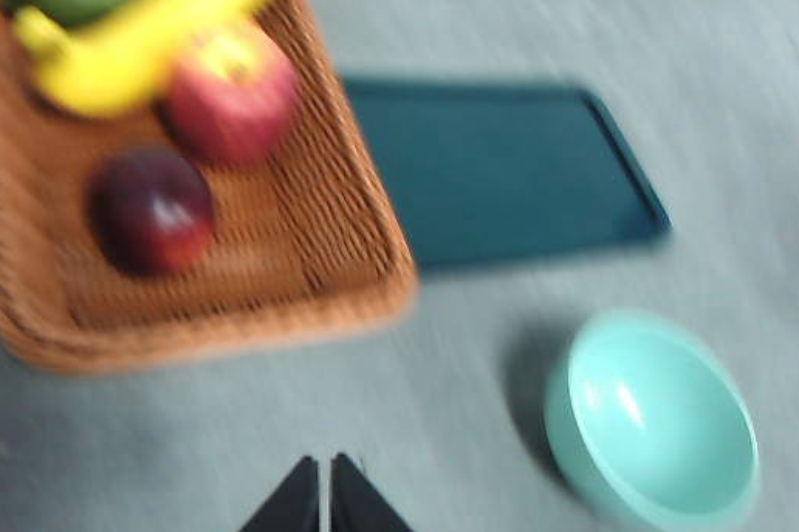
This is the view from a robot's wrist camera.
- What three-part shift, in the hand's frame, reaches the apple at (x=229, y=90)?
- 5.0 centimetres to the left, 4.9 centimetres up, 26.6 centimetres forward
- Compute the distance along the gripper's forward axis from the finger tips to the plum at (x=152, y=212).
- about 20.6 centimetres
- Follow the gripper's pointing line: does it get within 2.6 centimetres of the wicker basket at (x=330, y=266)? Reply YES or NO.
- NO
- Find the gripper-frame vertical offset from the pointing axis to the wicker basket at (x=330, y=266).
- 4.3 centimetres down
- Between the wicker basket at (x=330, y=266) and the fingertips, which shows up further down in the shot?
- the fingertips
